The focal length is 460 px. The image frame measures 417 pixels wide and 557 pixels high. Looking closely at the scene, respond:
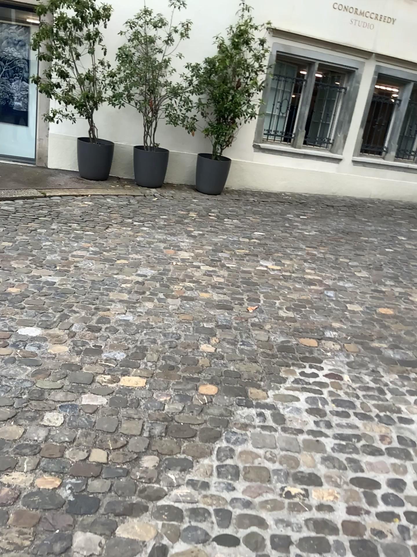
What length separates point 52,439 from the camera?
1852 mm

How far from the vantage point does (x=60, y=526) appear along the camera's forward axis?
1496 millimetres

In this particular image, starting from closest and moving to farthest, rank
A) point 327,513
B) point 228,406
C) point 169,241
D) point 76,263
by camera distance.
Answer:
point 327,513, point 228,406, point 76,263, point 169,241

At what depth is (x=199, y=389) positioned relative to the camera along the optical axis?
2299mm

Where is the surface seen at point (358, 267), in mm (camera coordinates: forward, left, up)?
(4508, -1473, 47)

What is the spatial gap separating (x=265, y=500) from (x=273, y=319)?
158cm

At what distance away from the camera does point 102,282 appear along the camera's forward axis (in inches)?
134

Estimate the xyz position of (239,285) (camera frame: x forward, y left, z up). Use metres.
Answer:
(3.68, -0.25, -0.10)

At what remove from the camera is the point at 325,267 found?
14.4 ft

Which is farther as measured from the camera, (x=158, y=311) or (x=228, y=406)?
(x=158, y=311)

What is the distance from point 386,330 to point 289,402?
1.27 metres

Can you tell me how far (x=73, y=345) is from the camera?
2553 millimetres

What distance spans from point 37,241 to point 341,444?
3116mm

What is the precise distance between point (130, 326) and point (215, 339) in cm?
53

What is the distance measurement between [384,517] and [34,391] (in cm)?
155

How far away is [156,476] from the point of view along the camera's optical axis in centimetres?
174

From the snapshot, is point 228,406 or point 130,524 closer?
point 130,524

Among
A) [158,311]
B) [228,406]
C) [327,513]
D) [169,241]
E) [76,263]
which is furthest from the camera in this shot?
[169,241]

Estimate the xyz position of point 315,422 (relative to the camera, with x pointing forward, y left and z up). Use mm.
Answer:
(2158, -502, -699)

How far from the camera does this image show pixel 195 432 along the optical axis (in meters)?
2.00

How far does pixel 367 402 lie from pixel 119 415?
1.25 meters

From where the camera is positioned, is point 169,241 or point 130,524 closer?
point 130,524

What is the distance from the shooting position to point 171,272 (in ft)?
12.4
